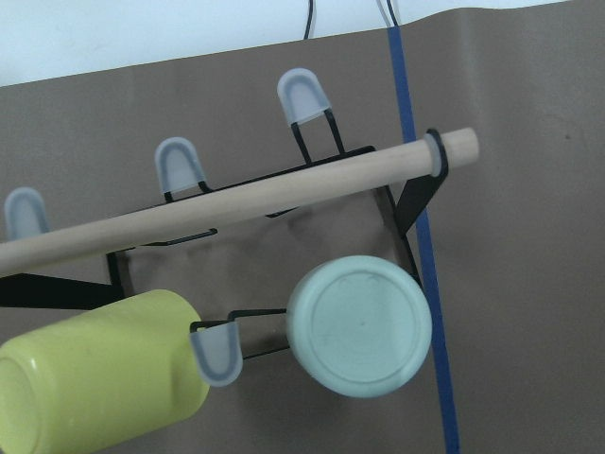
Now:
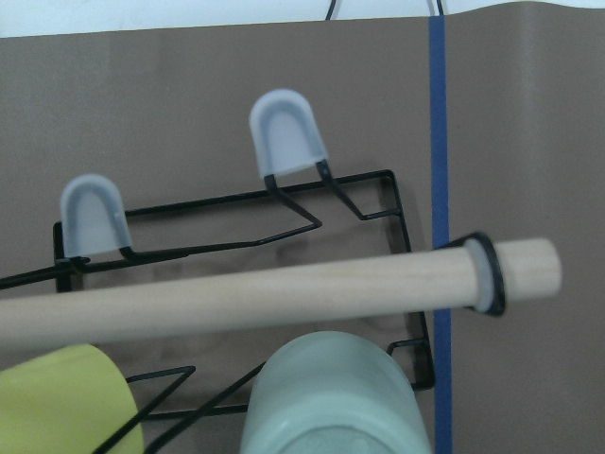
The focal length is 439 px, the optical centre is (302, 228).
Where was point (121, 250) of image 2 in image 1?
[199, 183]
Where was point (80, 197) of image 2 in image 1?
[169, 152]
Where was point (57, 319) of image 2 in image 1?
[175, 214]
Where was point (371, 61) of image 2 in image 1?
[346, 66]
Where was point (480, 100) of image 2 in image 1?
[435, 86]
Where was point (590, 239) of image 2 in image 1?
[534, 182]
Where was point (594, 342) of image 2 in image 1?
[549, 261]
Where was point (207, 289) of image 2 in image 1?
[269, 183]
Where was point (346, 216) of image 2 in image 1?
hidden
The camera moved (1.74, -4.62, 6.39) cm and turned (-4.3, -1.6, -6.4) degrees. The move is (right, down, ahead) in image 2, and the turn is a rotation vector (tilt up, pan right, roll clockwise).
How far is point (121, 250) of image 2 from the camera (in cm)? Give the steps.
Same point in image 1: (199, 183)
Lens distortion: small
Corrected for the turn = (199, 183) rotated by (4.3, 1.6, 6.4) degrees = (218, 139)
Parallax in y = 139 - 250 = -111 px
Pixels from centre = 139 - 228 = -89 px
Depth = (focal length * move down - pixels from centre * move ahead) / parallax = (439 * (-4.62) - (-89) * 6.39) / (-111) = (-2028.18 - (-568.71)) / (-111) = -1459.47 / (-111) = 13.1 cm
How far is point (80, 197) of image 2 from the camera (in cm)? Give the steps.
Same point in image 1: (169, 152)
Lens distortion: small
Corrected for the turn = (169, 152) rotated by (4.3, 1.6, 6.4) degrees = (191, 104)
Parallax in x = 191 - 80 = 111 px
Pixels from centre = 191 - 302 = -111 px
Depth = (focal length * move right - pixels from centre * move ahead) / parallax = (439 * 1.74 - (-111) * 6.39) / 111 = (763.86 - (-709.29)) / 111 = 1473.15 / 111 = 13.3 cm
